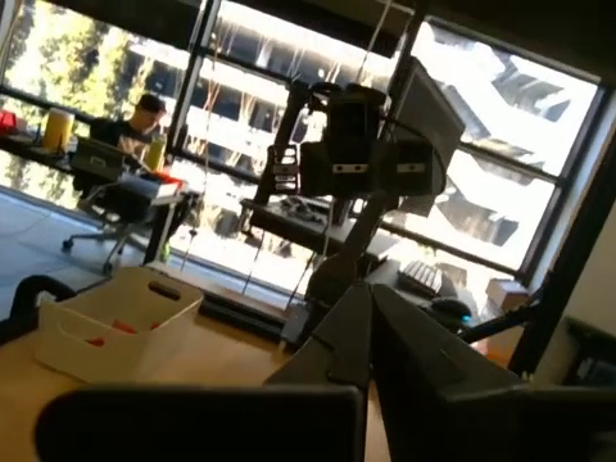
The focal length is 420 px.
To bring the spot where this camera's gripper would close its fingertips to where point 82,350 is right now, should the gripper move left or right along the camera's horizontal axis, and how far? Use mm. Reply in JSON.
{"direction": "left", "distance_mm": 275}

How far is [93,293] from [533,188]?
359.9cm

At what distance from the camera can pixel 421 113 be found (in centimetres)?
116.5

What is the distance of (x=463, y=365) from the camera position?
0.06 metres

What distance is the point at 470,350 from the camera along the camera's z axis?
0.222ft

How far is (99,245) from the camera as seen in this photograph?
11.344ft

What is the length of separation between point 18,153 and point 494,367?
100.26 inches

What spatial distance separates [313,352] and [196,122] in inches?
146.01

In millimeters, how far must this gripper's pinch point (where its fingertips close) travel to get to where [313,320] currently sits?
679

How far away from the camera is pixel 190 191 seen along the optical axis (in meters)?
2.60

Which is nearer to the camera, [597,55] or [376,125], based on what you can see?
[376,125]

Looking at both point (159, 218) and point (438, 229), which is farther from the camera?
point (438, 229)

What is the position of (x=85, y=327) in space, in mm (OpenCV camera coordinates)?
(-255, 112, 485)

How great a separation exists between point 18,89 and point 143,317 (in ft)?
12.64

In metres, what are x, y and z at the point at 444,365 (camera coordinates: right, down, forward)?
(0.021, 0.021, 0.063)

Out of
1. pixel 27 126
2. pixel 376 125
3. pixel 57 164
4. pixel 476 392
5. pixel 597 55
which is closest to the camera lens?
pixel 476 392

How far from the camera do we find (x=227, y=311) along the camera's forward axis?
2.602 feet

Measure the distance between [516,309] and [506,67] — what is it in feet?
10.58

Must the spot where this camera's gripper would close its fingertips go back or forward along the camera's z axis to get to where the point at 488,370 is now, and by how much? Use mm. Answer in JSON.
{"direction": "back", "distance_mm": 47}

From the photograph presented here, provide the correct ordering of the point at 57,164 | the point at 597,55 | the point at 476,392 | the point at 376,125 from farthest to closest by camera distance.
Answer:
the point at 597,55, the point at 57,164, the point at 376,125, the point at 476,392

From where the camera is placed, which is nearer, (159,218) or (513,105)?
(159,218)

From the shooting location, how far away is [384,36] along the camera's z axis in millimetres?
3318

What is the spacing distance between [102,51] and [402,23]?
8.080 feet

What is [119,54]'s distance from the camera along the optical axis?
3.47 metres

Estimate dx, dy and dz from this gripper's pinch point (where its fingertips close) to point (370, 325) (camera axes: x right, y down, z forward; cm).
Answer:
(-0.3, -0.1, -2.7)

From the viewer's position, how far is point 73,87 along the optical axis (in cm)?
352.8

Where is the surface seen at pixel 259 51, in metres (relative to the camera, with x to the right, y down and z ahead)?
(-0.391, -1.470, 3.434)
